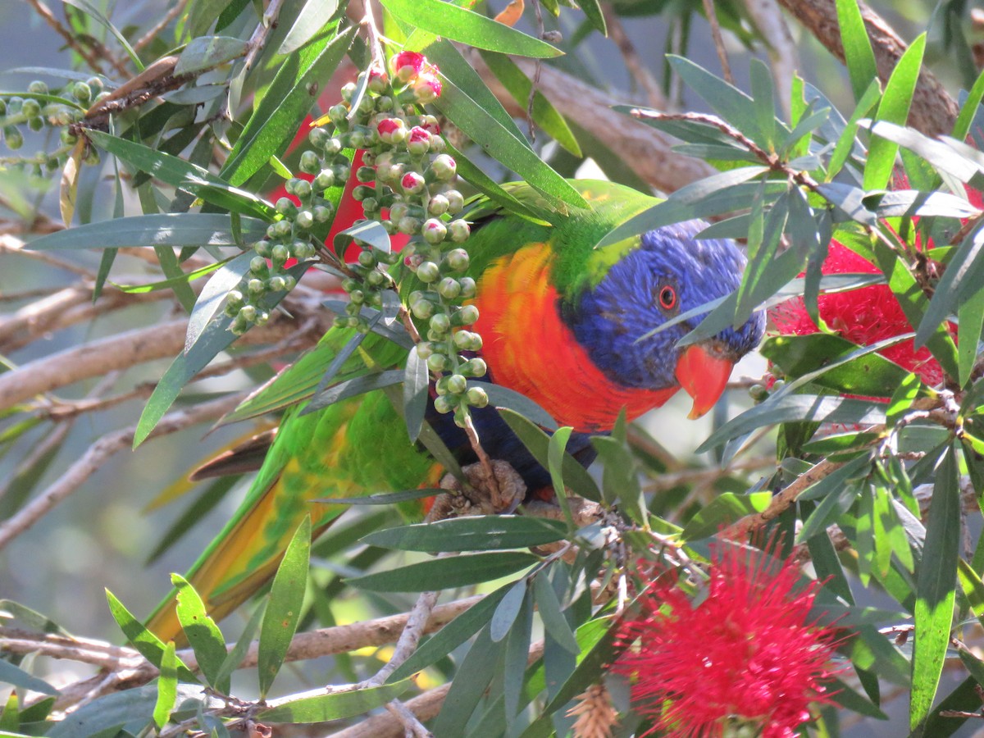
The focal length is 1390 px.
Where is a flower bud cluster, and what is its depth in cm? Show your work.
Location: (415, 213)
Edges: (380, 69), (459, 420)
Size in pixels = √((459 − 380)² + (420 − 69)²) = 360 px
Real size ≈ 10.1 cm
Depth = focal length × real size / size in pixels = 1390 × 10.1 / 360 = 39.0 cm
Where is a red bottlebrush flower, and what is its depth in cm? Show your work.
Location: (860, 316)
Edges: (789, 300), (940, 369)
Size in pixels = √((940 − 789)² + (369 − 300)²) = 166 px
Real size ≈ 5.3 cm
Depth = focal length × real size / size in pixels = 1390 × 5.3 / 166 = 44.4 cm
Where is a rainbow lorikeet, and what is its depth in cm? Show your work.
Location: (526, 348)
Edges: (148, 624), (723, 240)
Size in pixels = √((723 − 148)² + (624 − 240)²) = 691 px
Real size ≈ 28.0 cm
Depth = focal length × real size / size in pixels = 1390 × 28.0 / 691 = 56.3 cm
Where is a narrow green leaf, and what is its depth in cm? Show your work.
Location: (935, 589)
Edges: (913, 728), (950, 447)
Size in pixels = √((950 − 913)² + (728 − 447)²) = 283 px
Real size ≈ 8.0 cm
Depth = focal length × real size / size in pixels = 1390 × 8.0 / 283 = 39.3 cm
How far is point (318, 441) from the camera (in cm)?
62.2
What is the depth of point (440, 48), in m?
0.424
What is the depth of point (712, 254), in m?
0.545
